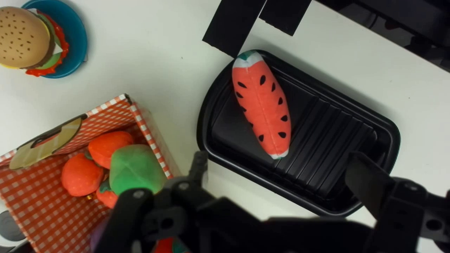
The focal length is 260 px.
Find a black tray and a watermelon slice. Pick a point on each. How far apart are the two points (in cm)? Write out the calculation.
Black tray: pixel (338, 127), depth ~ 34.7 cm
Watermelon slice: pixel (258, 91), depth ~ 28.5 cm
Gap in the image plane ~ 12.2 cm
Depth gap = 34.7 - 28.5 = 6.2 cm
Total distance = sqrt(gap in the image plane**2 + depth gap**2) = sqrt(12.2**2 + 6.2**2) = 13.7 cm
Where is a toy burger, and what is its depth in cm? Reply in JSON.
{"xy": [33, 43], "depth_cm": 28.4}
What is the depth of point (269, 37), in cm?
33.0
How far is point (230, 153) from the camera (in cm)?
35.2
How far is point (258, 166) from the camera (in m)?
0.36
